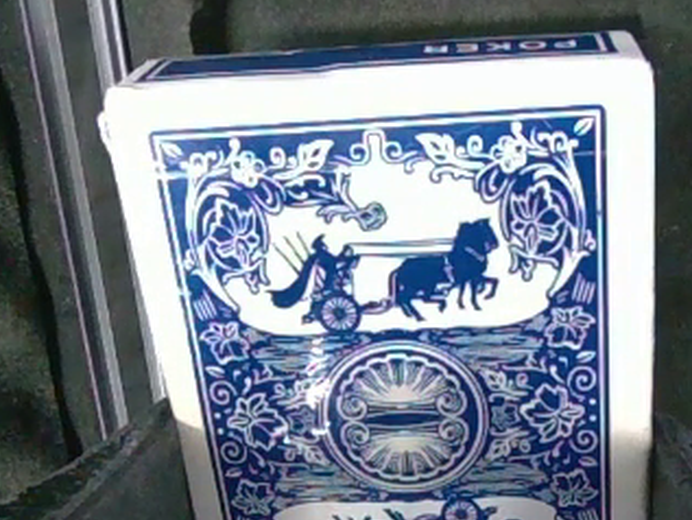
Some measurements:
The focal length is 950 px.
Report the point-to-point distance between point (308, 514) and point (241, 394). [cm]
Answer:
2.0 centimeters.
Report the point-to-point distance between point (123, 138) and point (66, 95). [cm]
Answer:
4.4 centimeters.
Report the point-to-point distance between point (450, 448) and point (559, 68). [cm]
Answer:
5.0 centimeters.
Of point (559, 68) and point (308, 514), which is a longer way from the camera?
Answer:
Point (308, 514).
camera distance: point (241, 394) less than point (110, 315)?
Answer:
Yes.
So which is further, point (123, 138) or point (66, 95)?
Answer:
Point (66, 95).
